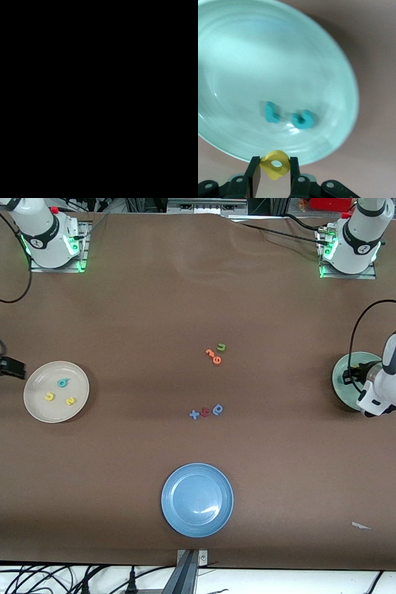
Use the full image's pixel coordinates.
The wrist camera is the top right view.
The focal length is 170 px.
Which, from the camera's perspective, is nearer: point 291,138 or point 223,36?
point 223,36

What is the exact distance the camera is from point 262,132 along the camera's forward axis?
217mm

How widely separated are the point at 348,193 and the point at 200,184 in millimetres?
94

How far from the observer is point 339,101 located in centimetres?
16.6

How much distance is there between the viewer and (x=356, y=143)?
215 millimetres

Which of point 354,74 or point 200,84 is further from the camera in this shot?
point 200,84

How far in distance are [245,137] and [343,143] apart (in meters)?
0.130

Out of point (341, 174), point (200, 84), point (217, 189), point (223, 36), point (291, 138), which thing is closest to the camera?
point (217, 189)

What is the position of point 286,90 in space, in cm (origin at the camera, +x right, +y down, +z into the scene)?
(-1.1, -0.9, 18.0)

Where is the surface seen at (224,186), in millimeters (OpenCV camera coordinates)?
(-52, 62, 113)

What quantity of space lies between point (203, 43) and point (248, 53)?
0.045 metres

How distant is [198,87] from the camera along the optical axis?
18.8cm

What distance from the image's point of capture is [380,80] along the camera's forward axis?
0.164 meters

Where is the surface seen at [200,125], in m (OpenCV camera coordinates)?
(-0.124, 0.035, 0.206)

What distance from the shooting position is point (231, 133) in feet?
0.722

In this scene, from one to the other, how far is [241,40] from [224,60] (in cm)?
3.1

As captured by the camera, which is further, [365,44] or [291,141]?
[291,141]

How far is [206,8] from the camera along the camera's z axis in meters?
0.124

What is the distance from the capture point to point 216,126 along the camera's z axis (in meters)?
0.214

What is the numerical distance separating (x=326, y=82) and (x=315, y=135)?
6.8cm

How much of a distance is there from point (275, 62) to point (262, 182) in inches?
9.45

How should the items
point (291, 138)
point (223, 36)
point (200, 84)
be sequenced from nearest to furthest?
point (223, 36) → point (200, 84) → point (291, 138)

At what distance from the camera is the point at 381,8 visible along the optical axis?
131 mm
